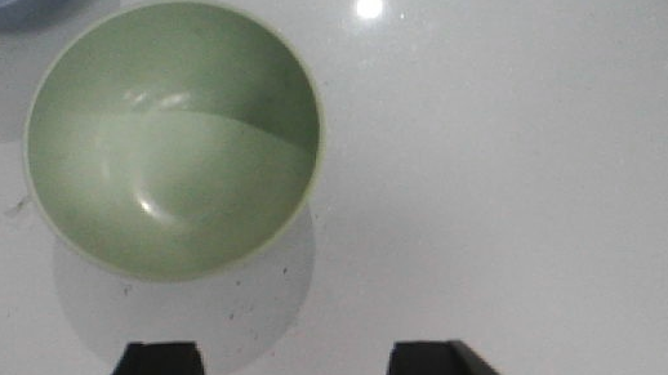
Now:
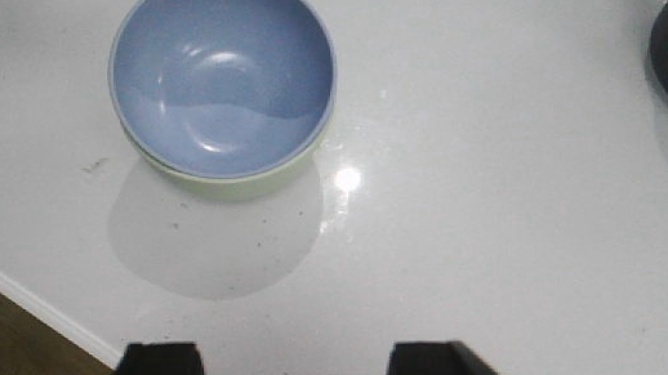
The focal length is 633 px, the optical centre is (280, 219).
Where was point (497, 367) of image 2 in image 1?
out of view
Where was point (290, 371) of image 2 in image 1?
out of view
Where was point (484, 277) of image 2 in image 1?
[517, 362]
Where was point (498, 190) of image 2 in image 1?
[543, 234]
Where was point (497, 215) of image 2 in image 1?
[539, 272]
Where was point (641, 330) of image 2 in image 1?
out of view
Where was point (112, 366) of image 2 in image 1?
out of view
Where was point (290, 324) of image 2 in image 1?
out of view
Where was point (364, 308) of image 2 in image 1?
out of view
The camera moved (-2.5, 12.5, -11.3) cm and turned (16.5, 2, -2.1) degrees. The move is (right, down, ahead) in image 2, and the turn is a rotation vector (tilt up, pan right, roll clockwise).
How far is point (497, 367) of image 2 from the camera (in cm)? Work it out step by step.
Match in image 1: out of view, so can't triangulate
Depth by eye ≈ 37.0 cm
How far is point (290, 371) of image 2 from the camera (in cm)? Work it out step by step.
Match in image 1: out of view, so can't triangulate
Depth by eye ≈ 36.9 cm
